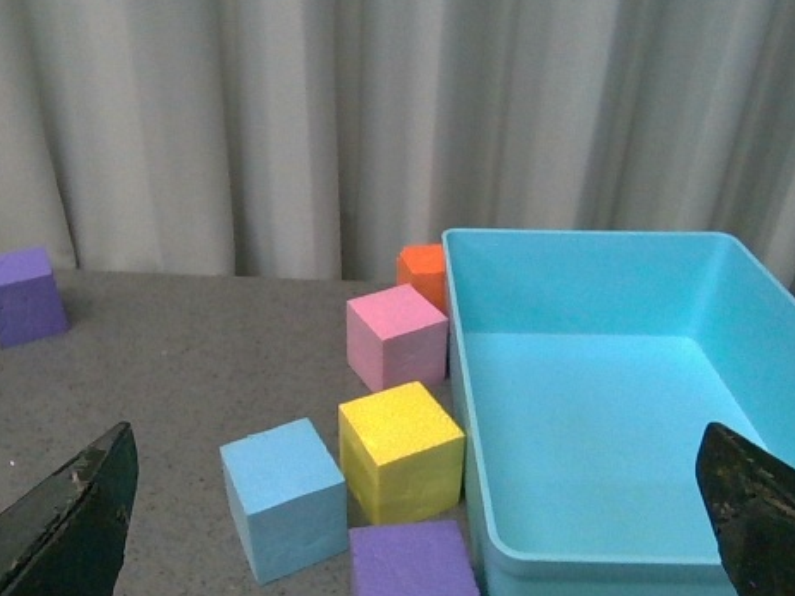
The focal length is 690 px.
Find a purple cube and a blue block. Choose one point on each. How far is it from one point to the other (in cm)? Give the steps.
Purple cube: at (412, 588), depth ≈ 33.1 cm
Blue block: at (284, 481), depth ≈ 38.9 cm
Offset in the image plane ≈ 7.7 cm
Depth offset = 38.9 - 33.1 = 5.8 cm
Straight-line distance = √(offset in the image plane² + depth offset²) = √(7.7² + 5.8²) = 9.6 cm
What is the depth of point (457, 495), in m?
0.44
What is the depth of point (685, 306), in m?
0.60
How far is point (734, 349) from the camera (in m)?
0.54
